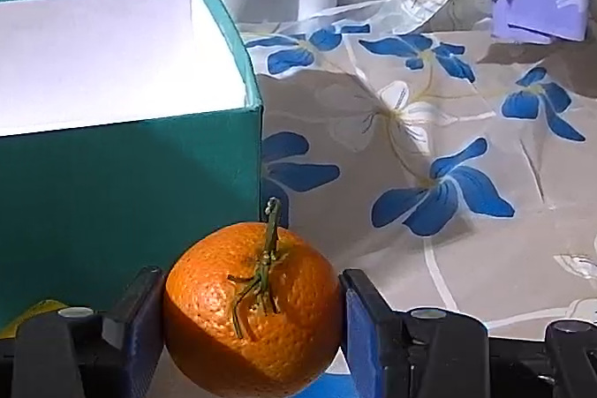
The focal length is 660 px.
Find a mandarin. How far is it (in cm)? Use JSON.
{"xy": [252, 311], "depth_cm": 11.6}
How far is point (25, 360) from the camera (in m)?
0.079
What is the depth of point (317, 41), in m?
0.586
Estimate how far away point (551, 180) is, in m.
0.400
